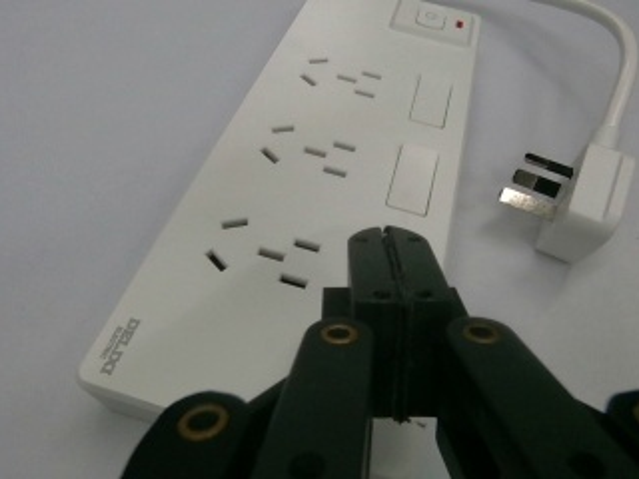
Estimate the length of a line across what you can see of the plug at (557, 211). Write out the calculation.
Actual size ≈ 3.9 cm
Opposite edges: (540, 250), (585, 148)
Size in pixels = √((585 - 540)² + (250 - 148)²) = 111 px
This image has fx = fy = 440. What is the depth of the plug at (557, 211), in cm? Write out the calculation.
Depth = focal length · actual size / size in pixels = 440 · 3.9 / 111 = 15.5 cm
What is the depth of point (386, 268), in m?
0.09
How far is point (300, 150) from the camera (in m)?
0.15
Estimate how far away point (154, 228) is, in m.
0.16
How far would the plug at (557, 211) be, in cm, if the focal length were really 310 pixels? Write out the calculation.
Depth = focal length · actual size / size in pixels = 310 · 3.9 / 111 = 10.9 cm
